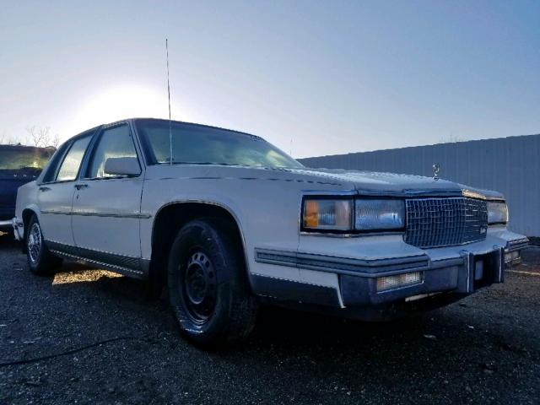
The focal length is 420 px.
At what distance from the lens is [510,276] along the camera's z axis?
522 cm

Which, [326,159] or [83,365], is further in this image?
[326,159]

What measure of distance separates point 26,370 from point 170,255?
106 centimetres

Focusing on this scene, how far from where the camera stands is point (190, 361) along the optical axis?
254 centimetres

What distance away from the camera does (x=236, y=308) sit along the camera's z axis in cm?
247

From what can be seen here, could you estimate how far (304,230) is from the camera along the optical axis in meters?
2.16

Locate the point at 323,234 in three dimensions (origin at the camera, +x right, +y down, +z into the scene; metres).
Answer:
(0.27, 0.16, 2.11)

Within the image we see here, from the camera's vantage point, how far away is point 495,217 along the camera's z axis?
3125mm

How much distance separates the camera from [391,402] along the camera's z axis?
2053 millimetres

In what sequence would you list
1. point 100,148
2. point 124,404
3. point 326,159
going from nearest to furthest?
point 124,404 < point 100,148 < point 326,159

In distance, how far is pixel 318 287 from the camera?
2.08m

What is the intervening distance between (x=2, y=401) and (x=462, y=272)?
7.96 ft

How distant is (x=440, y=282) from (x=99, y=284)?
3738mm

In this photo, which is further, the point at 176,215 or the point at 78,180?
the point at 78,180

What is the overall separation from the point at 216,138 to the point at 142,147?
71 cm

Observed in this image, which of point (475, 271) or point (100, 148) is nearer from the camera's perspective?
point (475, 271)

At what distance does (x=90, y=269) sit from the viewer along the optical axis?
5660 millimetres

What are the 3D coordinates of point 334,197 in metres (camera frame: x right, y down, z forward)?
(0.32, -0.03, 2.12)

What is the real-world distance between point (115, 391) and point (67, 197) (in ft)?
8.83

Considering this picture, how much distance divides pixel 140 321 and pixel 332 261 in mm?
1949

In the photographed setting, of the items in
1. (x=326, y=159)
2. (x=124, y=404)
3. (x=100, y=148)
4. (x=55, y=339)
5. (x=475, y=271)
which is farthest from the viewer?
(x=326, y=159)

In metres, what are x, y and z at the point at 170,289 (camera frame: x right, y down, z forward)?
(-0.70, 0.61, 2.96)

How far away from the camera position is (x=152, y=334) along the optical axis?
3002 mm
